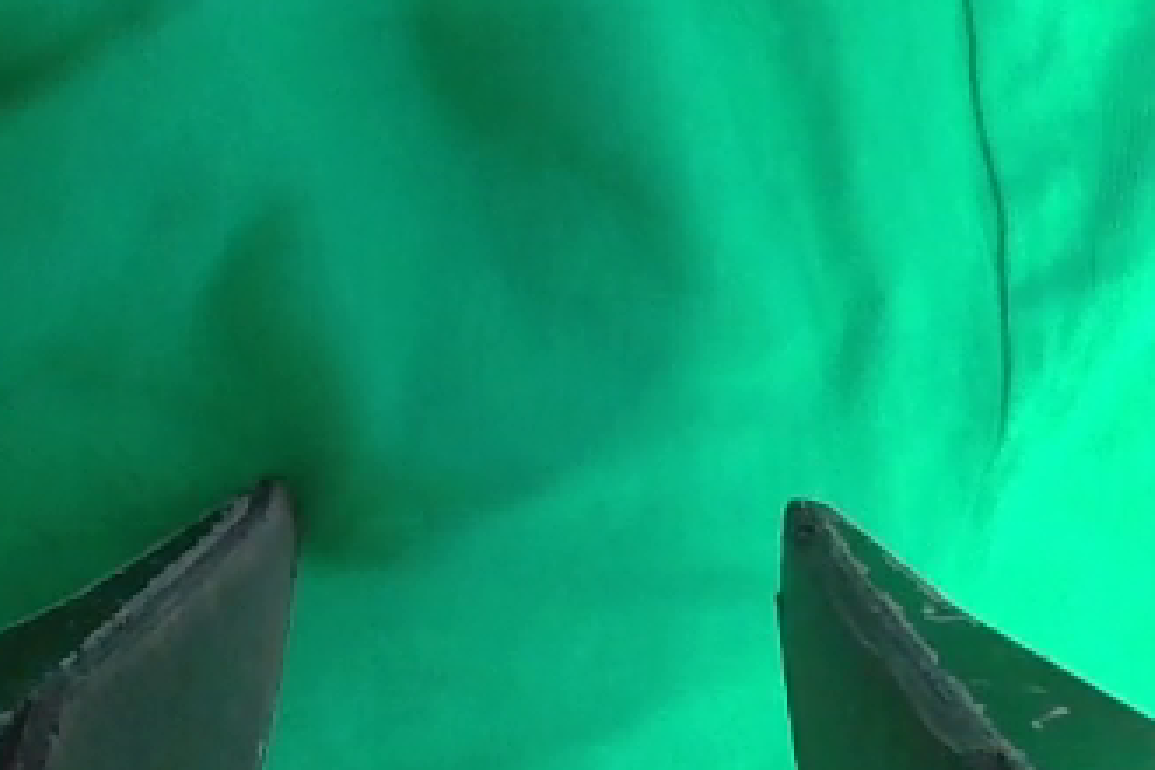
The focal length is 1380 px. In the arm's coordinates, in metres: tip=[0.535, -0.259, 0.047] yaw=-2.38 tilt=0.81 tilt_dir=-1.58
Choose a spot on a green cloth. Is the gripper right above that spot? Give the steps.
Green cloth: at (565, 40)
Going straight down, the gripper lands at: (493, 500)
Error right in the image: about 0.012 m
Error up in the image: about 0.051 m
Image right, in the arm's axes = (cos(yaw), sin(yaw)) = (cos(-2.38), sin(-2.38)) = (-0.724, -0.690)
Image up, in the arm's axes = (-sin(yaw), cos(yaw)) = (0.690, -0.724)
Move = error right * image right + error up * image up = 0.012 * (-0.724, -0.690) + 0.051 * (0.690, -0.724) = (0.027, -0.045) m
New position = tip + move = (0.535, -0.259) + (0.027, -0.045) = (0.562, -0.304) m
Distance to move = sqrt(0.027^2 + (-0.045)^2) = 0.052 m
Lined up (within 0.02 m)? 0.052 >= 0.02, so no
